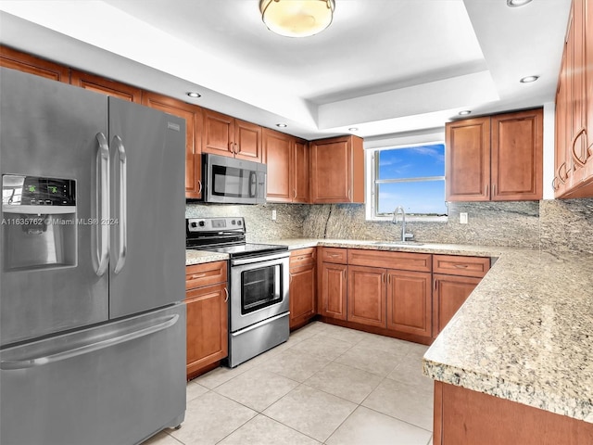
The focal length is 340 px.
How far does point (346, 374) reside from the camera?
103 inches

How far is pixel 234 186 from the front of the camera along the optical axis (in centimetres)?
311

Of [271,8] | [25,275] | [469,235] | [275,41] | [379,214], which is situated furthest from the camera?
[379,214]

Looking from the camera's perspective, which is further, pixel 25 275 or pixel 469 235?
pixel 469 235

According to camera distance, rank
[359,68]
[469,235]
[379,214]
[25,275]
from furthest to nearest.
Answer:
[379,214] > [469,235] > [359,68] > [25,275]

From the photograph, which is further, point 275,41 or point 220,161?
point 220,161

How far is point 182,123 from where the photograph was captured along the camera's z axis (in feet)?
6.50

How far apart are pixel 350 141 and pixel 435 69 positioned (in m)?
1.31

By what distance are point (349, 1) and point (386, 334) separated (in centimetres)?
287

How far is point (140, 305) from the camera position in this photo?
5.74 ft

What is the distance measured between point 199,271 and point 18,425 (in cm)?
126

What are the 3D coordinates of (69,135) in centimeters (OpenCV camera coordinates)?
(-98, -37, 147)

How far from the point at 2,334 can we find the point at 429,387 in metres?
2.45

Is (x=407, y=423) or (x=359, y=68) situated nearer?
(x=407, y=423)

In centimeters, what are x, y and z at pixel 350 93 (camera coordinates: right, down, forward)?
(53, -127, 334)

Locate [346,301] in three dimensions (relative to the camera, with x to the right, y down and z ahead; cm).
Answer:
(53, 85, 364)

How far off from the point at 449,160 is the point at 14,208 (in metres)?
3.32

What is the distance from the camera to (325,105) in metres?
3.63

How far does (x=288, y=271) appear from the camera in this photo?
3.28 metres

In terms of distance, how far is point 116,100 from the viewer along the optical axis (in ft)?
5.43

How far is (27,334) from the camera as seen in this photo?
1354 mm

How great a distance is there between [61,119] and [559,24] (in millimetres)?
2322

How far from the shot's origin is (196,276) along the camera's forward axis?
95.4 inches
